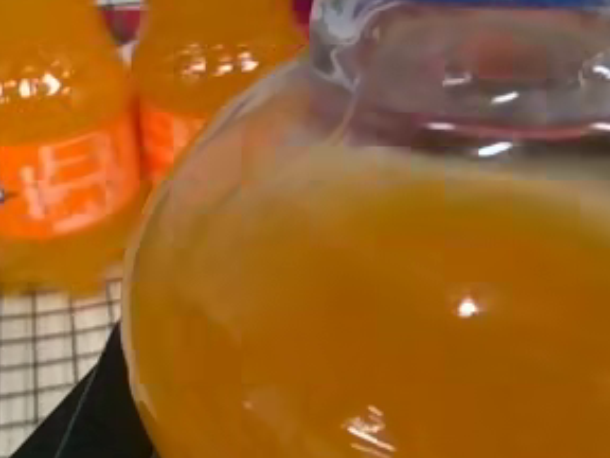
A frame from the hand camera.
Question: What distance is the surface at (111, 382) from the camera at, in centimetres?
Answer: 7.6

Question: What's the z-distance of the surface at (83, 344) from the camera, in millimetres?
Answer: 293

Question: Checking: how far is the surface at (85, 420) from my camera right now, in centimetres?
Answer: 7.2

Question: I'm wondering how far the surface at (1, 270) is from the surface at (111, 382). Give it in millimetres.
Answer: 233

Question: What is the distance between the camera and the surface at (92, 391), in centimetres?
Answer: 7.5

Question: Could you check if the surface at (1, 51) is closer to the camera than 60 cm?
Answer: Yes.

